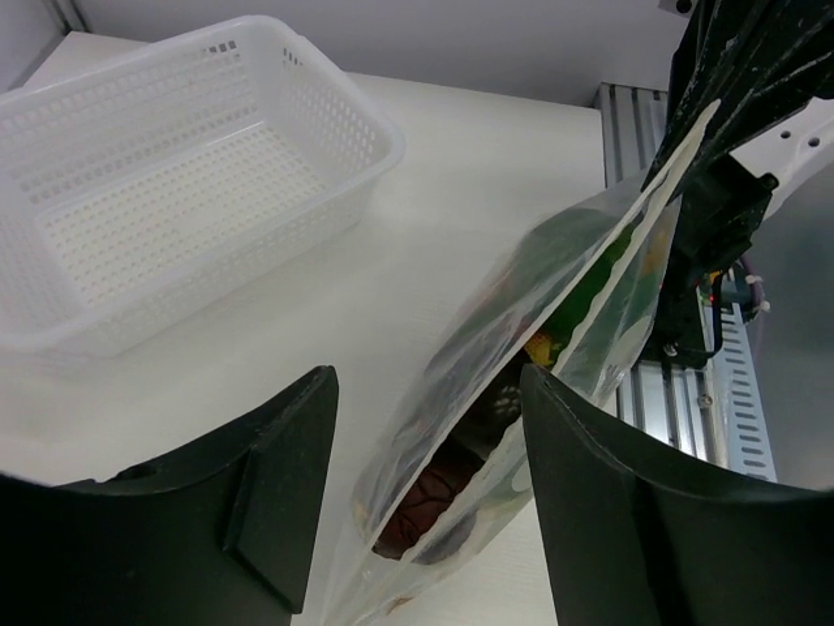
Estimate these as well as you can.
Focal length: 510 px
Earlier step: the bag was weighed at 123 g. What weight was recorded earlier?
123 g

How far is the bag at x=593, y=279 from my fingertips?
2.7 in

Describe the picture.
Black gripper fingers reach toward an open clear plastic bag with colourful items inside, held up by another black gripper over a white table with an empty white plastic basket.

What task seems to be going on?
Opening or handling a zip bag

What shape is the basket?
The basket is rectangular with rounded corners.

